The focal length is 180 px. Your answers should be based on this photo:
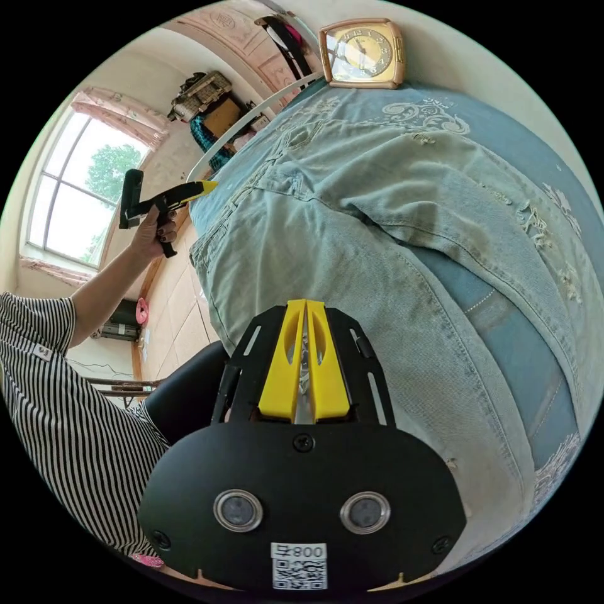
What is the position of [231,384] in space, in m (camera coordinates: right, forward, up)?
(-0.031, 0.067, -0.032)

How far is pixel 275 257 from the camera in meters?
0.27

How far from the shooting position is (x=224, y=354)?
323mm

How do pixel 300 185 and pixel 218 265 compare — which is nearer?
pixel 300 185

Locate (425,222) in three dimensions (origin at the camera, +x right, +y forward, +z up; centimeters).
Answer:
(14.9, 17.0, 10.5)

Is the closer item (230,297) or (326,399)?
(326,399)

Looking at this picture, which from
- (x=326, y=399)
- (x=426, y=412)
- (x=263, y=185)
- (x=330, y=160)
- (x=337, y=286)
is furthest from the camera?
(x=263, y=185)

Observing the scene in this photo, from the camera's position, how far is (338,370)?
7.4 centimetres

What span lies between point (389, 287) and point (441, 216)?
118 mm

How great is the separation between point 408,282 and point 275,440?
0.624 ft

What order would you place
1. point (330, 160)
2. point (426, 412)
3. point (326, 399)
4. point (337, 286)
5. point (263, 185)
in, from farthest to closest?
1. point (263, 185)
2. point (330, 160)
3. point (337, 286)
4. point (426, 412)
5. point (326, 399)

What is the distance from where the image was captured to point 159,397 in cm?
27.3

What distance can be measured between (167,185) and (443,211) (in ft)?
10.07

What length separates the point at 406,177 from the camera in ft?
0.63

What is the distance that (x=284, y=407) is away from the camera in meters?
0.06

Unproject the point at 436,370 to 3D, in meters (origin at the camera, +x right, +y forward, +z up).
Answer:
(0.139, 0.146, -0.065)

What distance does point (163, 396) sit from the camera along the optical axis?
0.909ft

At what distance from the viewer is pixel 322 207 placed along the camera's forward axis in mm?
218

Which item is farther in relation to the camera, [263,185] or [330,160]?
[263,185]

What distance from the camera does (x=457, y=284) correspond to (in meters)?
0.16

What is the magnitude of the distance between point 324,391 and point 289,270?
21.0cm

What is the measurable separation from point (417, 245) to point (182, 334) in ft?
6.30

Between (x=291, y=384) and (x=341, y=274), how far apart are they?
171 mm
